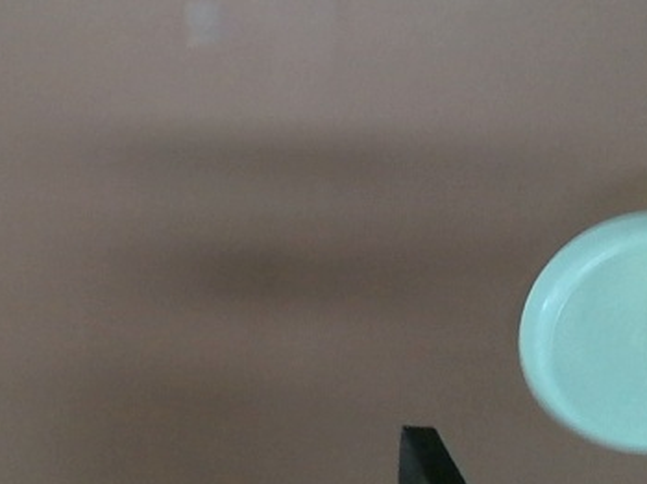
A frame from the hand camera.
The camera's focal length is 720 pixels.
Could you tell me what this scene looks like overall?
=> A pale mint-green plate sits partly out of view at the right on a plain brownish surface. Soft dark shadows or reflections stretch across the surface, and a dark pointed tip, probably part of the gripper, pokes in at the bottom.
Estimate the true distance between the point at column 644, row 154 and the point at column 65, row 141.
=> Approx. 409 mm.
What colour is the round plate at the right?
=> The plate is a pale mint green.
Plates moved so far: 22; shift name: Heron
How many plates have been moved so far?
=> 22 plates
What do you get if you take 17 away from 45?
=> 28
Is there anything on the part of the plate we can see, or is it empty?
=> It looks empty.
